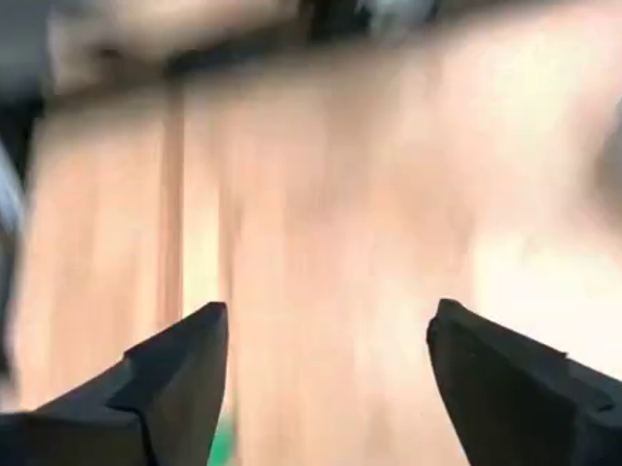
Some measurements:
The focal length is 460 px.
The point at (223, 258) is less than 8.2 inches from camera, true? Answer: no
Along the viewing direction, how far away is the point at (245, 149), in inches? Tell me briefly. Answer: 17.7 inches.
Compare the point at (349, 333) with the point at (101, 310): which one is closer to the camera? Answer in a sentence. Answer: That's the point at (349, 333).
